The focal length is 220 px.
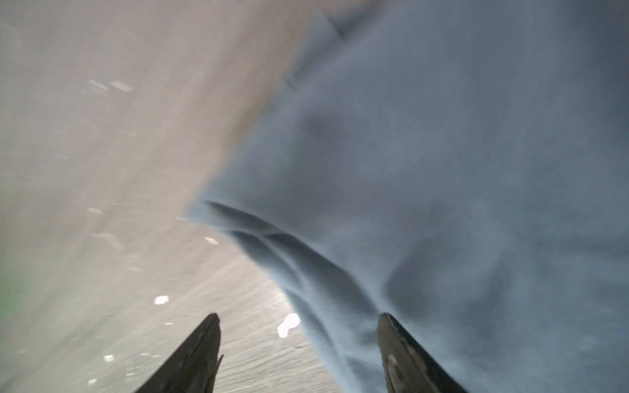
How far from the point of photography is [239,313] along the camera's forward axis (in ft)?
0.50

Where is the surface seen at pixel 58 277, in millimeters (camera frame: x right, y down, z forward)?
(-233, 71, 211)

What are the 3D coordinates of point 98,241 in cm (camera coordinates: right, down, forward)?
(-16.1, 3.2, 17.5)

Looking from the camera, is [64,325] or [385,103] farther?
[64,325]

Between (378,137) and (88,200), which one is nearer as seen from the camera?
(378,137)

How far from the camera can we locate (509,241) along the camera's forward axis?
89 millimetres

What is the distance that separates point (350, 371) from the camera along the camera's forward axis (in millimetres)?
138

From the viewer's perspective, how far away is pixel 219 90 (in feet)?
0.36

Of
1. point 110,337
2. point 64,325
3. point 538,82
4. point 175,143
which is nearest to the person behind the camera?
point 538,82

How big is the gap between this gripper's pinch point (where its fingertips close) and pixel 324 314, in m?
0.04

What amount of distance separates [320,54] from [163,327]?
0.22 meters

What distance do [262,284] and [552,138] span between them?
148 mm

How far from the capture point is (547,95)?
0.08 meters

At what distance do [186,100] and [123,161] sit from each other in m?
0.07

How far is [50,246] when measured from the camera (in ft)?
0.65

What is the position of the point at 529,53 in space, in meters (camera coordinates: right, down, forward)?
(0.077, -0.046, 0.074)

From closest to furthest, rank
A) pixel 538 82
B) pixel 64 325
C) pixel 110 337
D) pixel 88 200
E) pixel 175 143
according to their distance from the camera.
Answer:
1. pixel 538 82
2. pixel 175 143
3. pixel 88 200
4. pixel 110 337
5. pixel 64 325

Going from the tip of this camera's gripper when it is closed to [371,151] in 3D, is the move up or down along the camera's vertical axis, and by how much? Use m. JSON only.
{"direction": "up", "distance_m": 0.070}

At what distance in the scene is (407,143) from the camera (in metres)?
0.09

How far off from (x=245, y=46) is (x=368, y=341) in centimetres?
15.8

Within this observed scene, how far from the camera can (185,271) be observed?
156mm

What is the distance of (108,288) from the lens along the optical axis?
19.1 cm

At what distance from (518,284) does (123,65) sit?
0.22 metres

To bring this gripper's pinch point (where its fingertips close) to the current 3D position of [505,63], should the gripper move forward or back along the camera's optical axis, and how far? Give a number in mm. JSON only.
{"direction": "back", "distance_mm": 18}

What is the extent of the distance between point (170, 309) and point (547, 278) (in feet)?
0.74

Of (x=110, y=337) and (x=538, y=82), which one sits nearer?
(x=538, y=82)

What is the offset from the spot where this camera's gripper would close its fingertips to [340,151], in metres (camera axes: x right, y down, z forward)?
(0.019, -0.071, 0.006)
